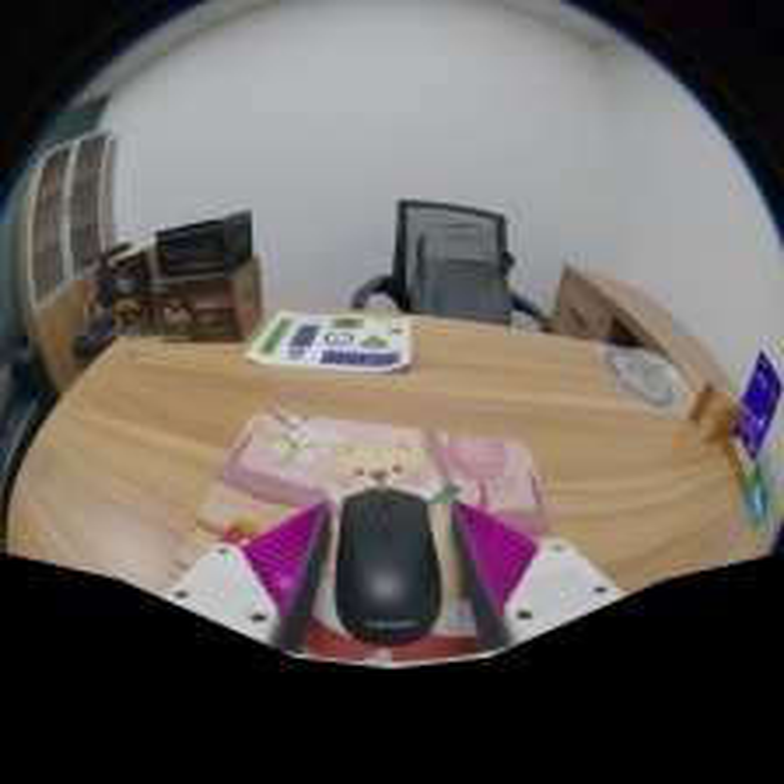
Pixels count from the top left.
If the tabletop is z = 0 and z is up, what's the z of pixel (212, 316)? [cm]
3.9 cm
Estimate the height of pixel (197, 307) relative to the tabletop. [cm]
5.4 cm
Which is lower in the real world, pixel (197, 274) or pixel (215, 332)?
pixel (215, 332)
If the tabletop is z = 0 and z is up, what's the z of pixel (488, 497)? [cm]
0.0 cm
